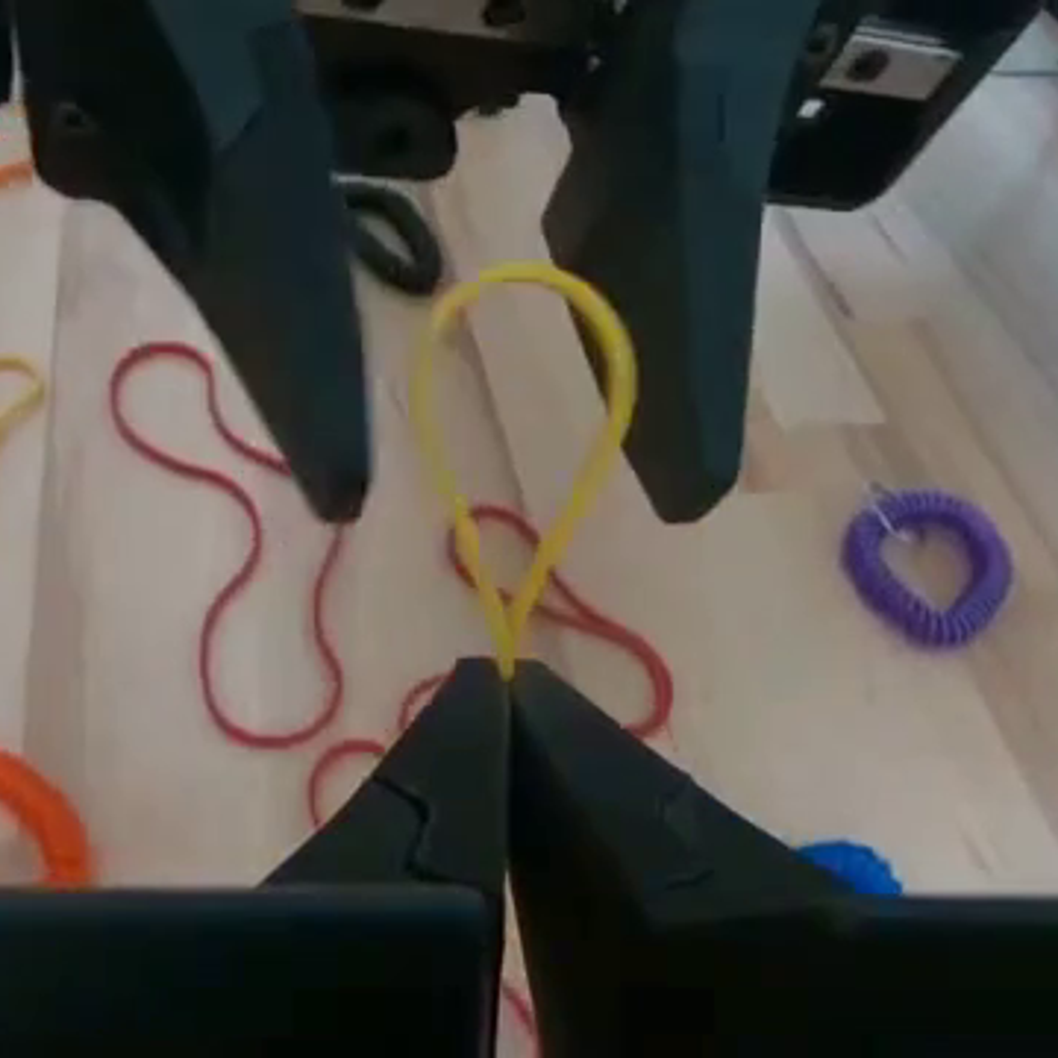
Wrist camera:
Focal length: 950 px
Operator: If the arm reached for the image centre instead of the purple coil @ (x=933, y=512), which way would it be off from the purple coil, right or left?
Robot: left
Operator: Is the purple coil more or less of a hazard to an arm working on the right side of the view than to one on the left?
Robot: more
